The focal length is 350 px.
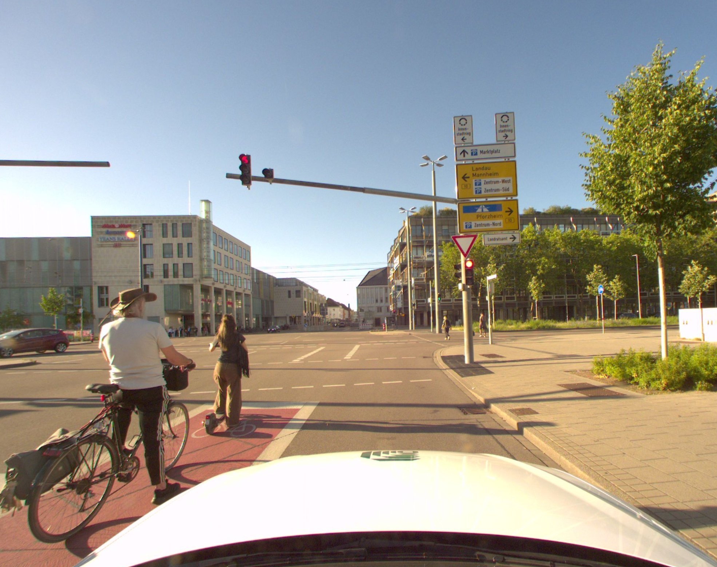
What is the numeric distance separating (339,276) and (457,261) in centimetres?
2764

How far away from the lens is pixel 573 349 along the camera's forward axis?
12891 mm

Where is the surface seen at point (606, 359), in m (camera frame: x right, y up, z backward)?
(5.34, -1.60, -7.07)

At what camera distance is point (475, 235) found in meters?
11.1

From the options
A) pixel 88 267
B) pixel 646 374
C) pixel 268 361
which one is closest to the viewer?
pixel 646 374

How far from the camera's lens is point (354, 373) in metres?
9.69

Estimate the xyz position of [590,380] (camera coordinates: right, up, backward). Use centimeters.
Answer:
(483, -198, -683)

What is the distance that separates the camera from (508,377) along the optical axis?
7811 mm

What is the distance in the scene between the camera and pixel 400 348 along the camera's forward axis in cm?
1712

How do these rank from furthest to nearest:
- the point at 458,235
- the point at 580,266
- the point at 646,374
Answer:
the point at 580,266
the point at 458,235
the point at 646,374

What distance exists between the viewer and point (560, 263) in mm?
56032

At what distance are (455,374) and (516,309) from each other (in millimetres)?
72765

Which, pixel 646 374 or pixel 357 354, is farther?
pixel 357 354

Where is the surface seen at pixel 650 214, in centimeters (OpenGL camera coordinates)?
(597, 139, -691)

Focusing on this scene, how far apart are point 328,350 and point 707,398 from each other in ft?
46.1

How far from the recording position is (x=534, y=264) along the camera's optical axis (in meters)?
54.3

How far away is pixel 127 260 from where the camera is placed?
212ft

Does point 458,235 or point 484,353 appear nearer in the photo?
point 458,235

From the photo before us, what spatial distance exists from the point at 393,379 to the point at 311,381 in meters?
2.00

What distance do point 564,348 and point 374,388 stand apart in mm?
10105

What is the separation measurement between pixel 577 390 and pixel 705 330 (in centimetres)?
1345

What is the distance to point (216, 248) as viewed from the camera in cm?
7270

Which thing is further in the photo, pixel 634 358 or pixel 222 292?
pixel 222 292
